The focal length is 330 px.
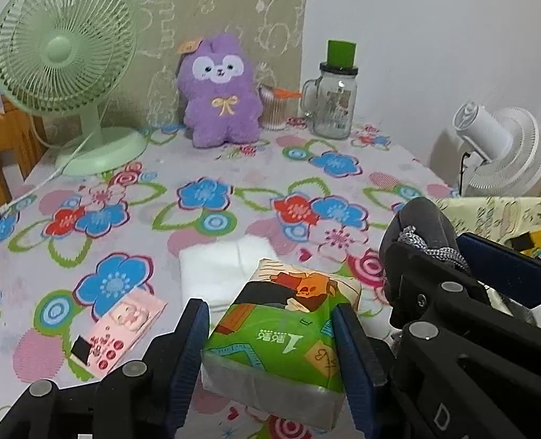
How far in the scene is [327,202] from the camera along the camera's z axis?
1.371 feet

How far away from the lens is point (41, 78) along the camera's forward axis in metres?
0.32

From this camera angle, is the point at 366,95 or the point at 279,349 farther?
the point at 366,95

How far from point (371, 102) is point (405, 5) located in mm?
267

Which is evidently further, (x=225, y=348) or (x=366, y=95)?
(x=366, y=95)

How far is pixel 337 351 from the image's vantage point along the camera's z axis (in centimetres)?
10.4

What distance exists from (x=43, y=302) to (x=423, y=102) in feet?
2.94

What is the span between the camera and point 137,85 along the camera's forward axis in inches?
22.51

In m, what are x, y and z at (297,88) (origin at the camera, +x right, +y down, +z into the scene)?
(0.059, -0.285, 0.667)

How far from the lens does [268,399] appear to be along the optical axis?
10.3cm

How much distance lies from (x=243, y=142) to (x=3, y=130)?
0.50 m

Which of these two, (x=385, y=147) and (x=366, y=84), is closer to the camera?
(x=385, y=147)

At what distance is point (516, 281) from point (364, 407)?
3.43 inches

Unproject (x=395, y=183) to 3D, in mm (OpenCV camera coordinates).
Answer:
(192, -56, 474)

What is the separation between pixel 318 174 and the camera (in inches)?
18.79

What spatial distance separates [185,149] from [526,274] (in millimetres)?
521

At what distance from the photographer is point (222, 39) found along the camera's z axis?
0.55 m

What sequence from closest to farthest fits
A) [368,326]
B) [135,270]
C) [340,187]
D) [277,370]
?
[277,370]
[368,326]
[135,270]
[340,187]

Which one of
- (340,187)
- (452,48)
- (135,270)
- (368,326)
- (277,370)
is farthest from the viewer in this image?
(452,48)

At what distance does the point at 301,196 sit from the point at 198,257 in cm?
18.4

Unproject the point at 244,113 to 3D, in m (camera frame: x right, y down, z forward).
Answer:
(-0.043, -0.180, 0.534)

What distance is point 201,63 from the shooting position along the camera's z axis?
0.52m

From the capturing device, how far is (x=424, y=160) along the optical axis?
0.88 m
